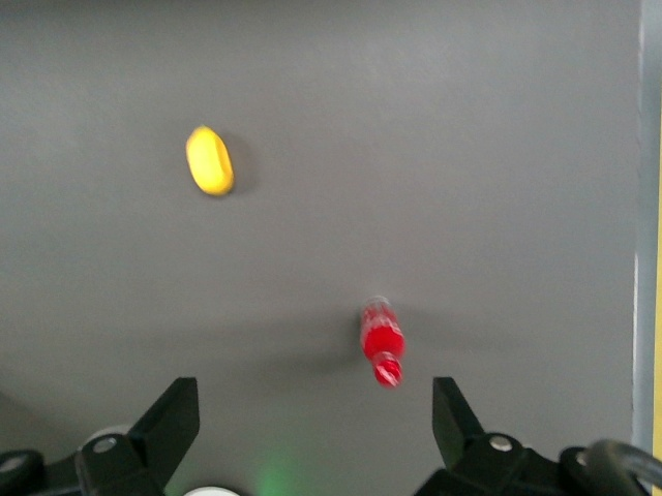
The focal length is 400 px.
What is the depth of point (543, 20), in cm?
52.2
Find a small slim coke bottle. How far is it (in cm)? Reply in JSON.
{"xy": [383, 340], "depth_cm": 46.2}
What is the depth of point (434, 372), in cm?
61.0
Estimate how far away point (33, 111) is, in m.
0.557
